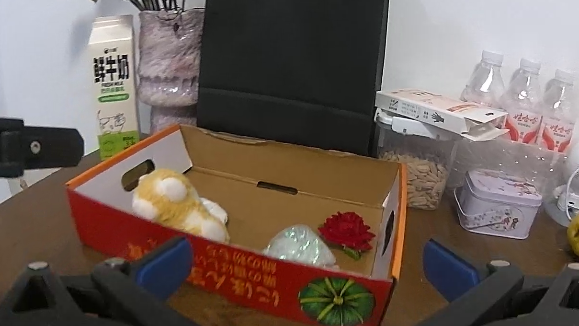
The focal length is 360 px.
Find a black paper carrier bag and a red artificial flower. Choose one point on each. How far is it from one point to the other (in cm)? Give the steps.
Black paper carrier bag: at (292, 40), depth ≈ 42.8 cm
Red artificial flower: at (348, 227), depth ≈ 36.4 cm
Difference across the image ≈ 22.7 cm
Depth difference = 42.8 − 36.4 = 6.4 cm
Total distance = √(difference across the image² + depth difference²) = √(22.7² + 6.4²) = 23.6 cm
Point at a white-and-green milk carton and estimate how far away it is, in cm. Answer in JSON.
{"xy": [115, 88], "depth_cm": 48.0}
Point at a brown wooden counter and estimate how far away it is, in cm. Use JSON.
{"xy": [20, 231], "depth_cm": 31.8}
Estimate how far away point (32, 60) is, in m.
0.721
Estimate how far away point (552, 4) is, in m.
0.404
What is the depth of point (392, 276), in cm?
23.6
